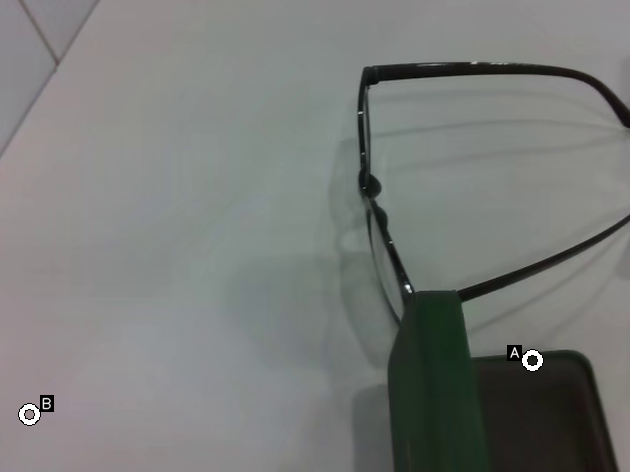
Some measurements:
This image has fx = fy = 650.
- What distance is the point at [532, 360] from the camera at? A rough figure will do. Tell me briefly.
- Looks like 0.27 m.
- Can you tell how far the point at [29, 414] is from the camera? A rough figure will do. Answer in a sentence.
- The camera is 0.31 m from the point at [29, 414].
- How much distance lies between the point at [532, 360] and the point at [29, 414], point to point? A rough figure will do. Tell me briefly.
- 0.23 m
